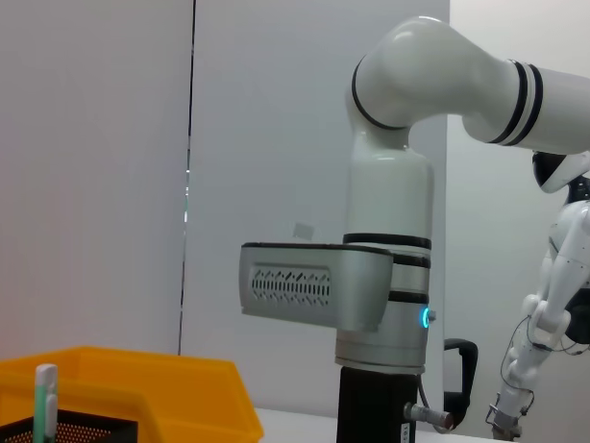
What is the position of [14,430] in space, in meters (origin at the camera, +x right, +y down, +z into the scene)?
(-0.179, 0.134, 0.375)

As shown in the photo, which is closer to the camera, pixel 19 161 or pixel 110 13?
pixel 19 161

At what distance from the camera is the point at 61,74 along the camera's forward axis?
0.67 m

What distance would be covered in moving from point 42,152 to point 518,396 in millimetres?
1557

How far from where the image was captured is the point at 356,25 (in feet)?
2.80

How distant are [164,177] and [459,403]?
155.4 cm

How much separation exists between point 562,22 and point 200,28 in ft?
6.18

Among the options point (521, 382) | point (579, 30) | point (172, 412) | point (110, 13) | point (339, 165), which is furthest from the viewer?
point (579, 30)

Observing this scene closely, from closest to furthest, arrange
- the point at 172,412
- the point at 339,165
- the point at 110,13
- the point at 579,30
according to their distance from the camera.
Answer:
the point at 172,412
the point at 110,13
the point at 339,165
the point at 579,30

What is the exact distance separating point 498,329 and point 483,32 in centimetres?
120.2

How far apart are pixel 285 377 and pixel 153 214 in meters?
0.30

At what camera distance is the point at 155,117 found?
0.84m

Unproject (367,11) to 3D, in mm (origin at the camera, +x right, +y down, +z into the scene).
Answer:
(104, -303, 850)

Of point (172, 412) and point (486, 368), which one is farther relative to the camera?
point (486, 368)

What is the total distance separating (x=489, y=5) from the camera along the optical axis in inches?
94.02

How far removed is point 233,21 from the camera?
90.8cm

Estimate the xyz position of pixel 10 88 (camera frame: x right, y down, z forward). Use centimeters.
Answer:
(-29.1, -13.6, 60.2)

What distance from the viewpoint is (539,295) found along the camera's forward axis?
1.95 metres

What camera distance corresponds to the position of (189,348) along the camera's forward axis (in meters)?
0.89

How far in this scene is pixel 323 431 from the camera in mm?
741

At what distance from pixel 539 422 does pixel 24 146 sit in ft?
7.62

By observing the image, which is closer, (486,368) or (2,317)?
(2,317)

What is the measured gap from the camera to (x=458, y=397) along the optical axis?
2032 millimetres
